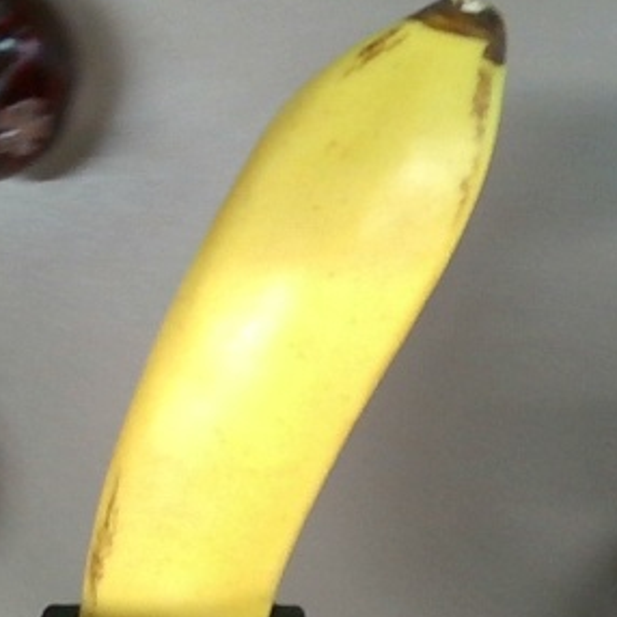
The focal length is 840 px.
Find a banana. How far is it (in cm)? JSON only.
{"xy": [328, 247], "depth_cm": 12.2}
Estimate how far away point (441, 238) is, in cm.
12.5
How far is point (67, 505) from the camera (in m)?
0.30
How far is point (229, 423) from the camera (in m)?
0.13
